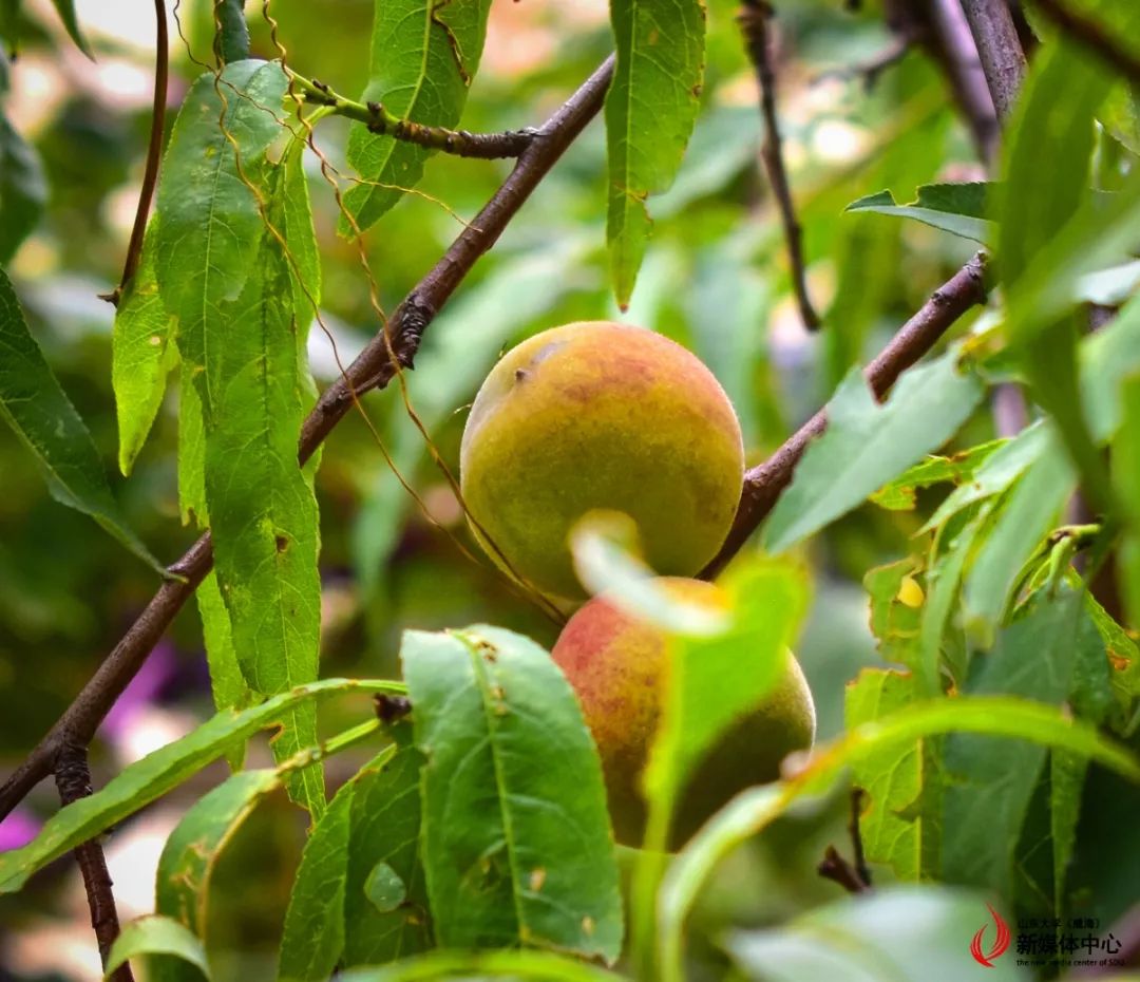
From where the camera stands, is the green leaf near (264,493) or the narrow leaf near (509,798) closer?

The narrow leaf.

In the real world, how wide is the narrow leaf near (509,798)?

32 millimeters.

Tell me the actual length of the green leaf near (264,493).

129 millimeters.

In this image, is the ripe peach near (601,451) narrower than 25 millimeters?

No.

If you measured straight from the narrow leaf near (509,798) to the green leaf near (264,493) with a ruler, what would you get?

96 millimeters.

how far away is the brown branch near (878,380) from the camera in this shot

482 millimeters.

